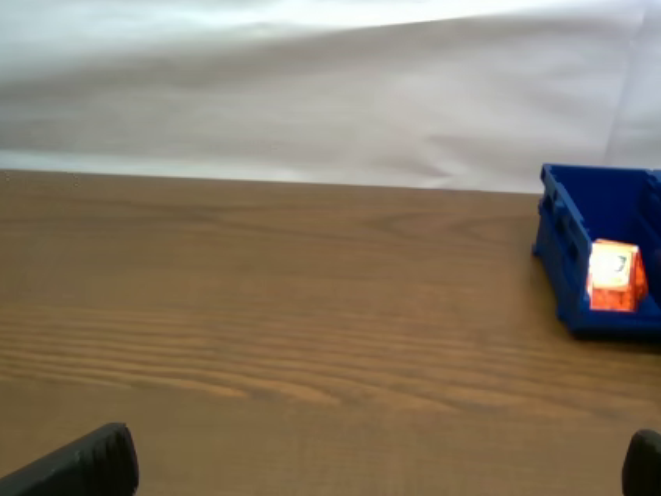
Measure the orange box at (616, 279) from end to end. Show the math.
True span ≈ 5.1 cm
Edges: (615, 309), (619, 242)
Apparent span = √((619 − 615)² + (309 − 242)²) = 67 px
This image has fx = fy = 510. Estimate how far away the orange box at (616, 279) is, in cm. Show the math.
Depth = focal length × true span ÷ apparent span = 510 × 5.1 ÷ 67 = 38.8 cm
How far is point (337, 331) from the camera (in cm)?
38.7
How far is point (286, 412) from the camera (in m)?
0.318
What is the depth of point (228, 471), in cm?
28.2
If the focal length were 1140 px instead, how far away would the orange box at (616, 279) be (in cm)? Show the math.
Depth = focal length × true span ÷ apparent span = 1140 × 5.1 ÷ 67 = 86.8 cm
